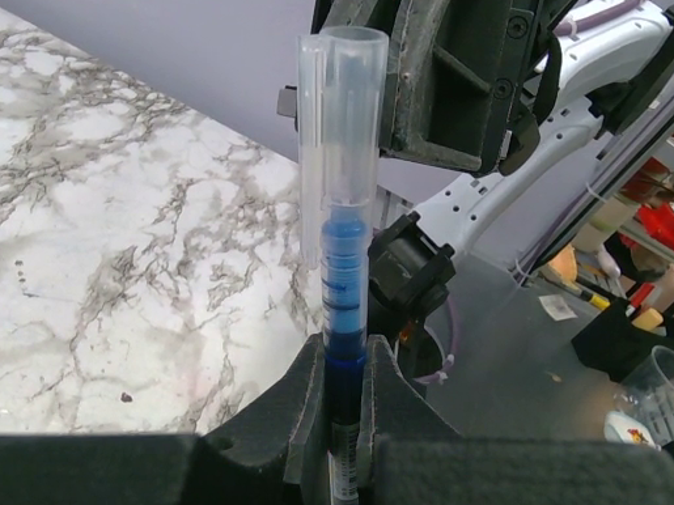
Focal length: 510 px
From where the camera sits, does the spot at (x=221, y=263) lie nearer than the spot at (x=304, y=410)? Answer yes or no. -> no
Of the spot at (x=471, y=385) and the spot at (x=242, y=458), which has the smaller depth? -> the spot at (x=242, y=458)
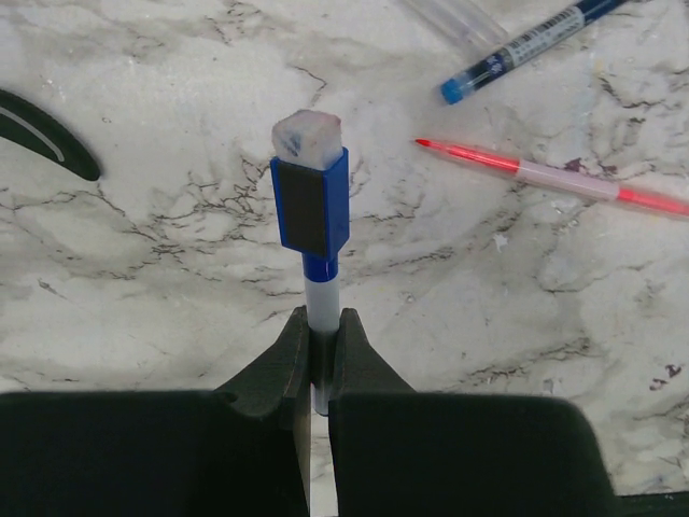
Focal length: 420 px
From where the camera sits, does the spot at (x=233, y=249) lie nearer than the spot at (x=303, y=219)? Answer yes or no. -> no
Of the spot at (x=335, y=310) and the spot at (x=514, y=152), which has the smaller depth? -> the spot at (x=335, y=310)
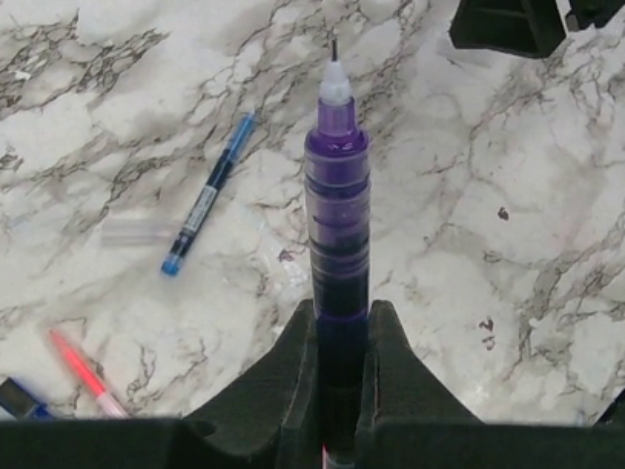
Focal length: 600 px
From where the camera sits, does the spot at (x=572, y=102) lie nearer than the spot at (x=350, y=392)? Answer yes or no. -> no
Of the spot at (x=251, y=268) and the spot at (x=481, y=105), which has the smaller depth? -> the spot at (x=251, y=268)
